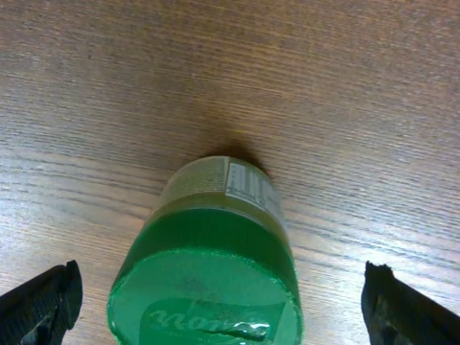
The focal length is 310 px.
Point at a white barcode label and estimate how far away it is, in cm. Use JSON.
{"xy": [249, 187], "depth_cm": 13.1}
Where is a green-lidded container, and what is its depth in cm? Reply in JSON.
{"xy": [204, 291], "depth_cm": 9.6}
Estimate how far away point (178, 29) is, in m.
0.145
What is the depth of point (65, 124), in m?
0.168
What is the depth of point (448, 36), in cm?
13.5
